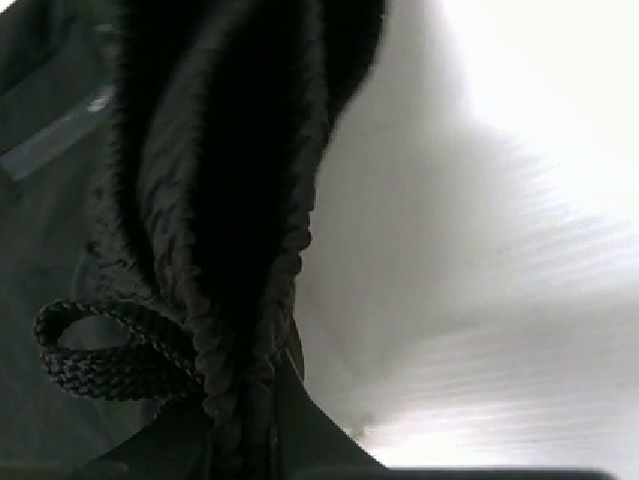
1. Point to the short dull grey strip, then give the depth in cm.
x=48, y=147, 27.6 cm
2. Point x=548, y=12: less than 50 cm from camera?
yes
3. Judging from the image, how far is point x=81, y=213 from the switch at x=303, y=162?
No switch in view, so I can't say.
